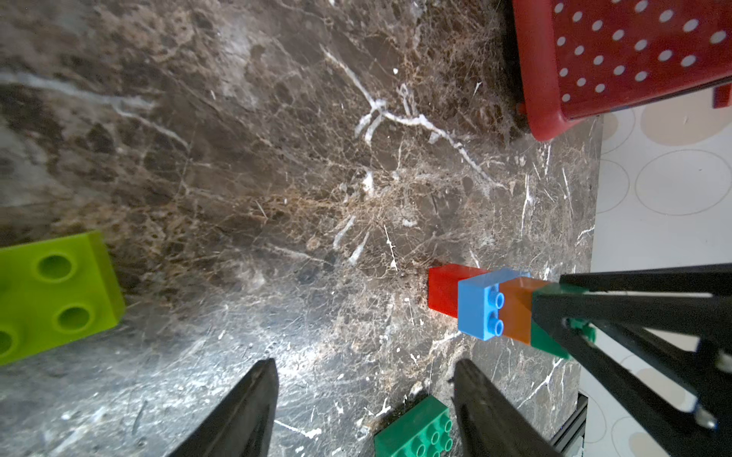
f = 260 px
How far are the pincers' tips from the lime green brick seen at [62, 302]? Reply in plain English. Distance is 100 mm.
Report the distance the lego seen at [481, 299] lies ahead of the fingertips along the gripper's heading. Reply in plain English. 61 mm forward.
For alignment with the lego seen at [481, 299], what lateral step should the arm take? Reply in plain English. It's 74 mm to the right.
